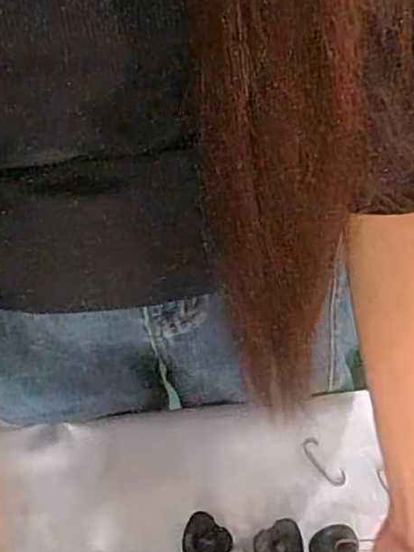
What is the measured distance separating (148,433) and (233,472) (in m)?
0.074

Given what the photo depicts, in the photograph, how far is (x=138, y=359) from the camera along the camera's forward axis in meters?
0.437

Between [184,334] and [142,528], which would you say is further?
[142,528]

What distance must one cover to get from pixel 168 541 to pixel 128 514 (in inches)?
1.43

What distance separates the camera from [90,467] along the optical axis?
49.0 cm

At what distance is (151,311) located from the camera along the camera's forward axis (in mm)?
375

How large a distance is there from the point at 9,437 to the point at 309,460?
0.242 meters

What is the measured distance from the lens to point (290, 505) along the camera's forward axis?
0.476m

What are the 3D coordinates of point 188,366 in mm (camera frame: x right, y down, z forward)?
(-14, 67, 459)

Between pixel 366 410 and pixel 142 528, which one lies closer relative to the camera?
pixel 142 528

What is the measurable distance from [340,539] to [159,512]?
13.4 cm

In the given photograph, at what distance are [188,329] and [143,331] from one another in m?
0.029

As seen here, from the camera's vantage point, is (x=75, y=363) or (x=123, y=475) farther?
(x=123, y=475)

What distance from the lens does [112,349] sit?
0.413 metres

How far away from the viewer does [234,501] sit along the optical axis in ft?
1.556

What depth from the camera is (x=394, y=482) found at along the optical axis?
0.351 metres

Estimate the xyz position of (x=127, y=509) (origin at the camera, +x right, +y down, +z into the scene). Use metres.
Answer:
(-0.061, 0.177, 0.471)

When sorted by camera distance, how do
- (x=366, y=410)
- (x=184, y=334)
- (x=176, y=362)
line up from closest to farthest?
(x=184, y=334)
(x=176, y=362)
(x=366, y=410)

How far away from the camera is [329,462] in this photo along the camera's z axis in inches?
19.57

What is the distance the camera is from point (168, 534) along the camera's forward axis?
1.512ft

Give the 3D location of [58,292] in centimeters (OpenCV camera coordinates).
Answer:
(-8.7, 1.0, 36.0)

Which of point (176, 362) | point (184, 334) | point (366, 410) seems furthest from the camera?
point (366, 410)

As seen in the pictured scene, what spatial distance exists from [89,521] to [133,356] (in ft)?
0.455
